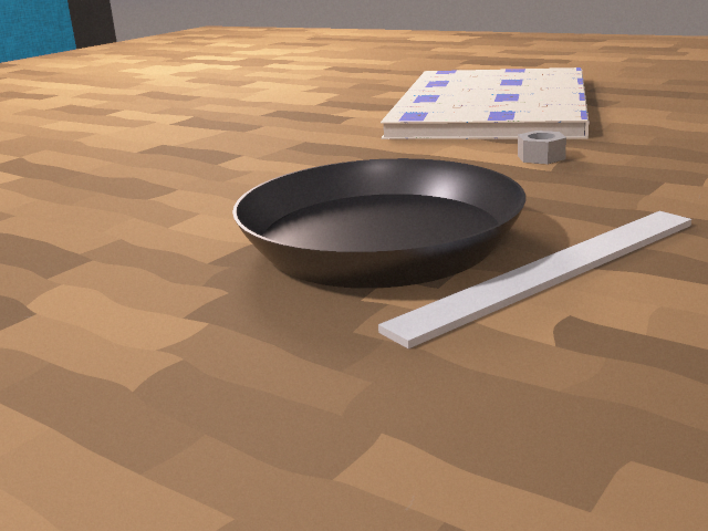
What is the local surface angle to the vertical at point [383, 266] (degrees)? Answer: Approximately 31°.
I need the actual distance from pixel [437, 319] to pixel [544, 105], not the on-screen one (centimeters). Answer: Approximately 32 cm.
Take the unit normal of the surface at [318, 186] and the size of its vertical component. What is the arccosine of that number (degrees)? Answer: Approximately 58°.
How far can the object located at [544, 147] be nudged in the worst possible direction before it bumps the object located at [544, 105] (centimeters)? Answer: Approximately 3 cm.
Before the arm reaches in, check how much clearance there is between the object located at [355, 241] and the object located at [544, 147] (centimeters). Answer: Approximately 8 cm.
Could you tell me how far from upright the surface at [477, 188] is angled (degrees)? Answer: Approximately 33°.
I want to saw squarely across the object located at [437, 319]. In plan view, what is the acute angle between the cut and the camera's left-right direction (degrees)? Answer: Approximately 55°.
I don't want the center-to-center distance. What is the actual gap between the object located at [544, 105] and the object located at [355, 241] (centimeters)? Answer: Approximately 13 cm.
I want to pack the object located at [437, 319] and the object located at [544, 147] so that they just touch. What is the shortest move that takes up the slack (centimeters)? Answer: Approximately 10 cm.
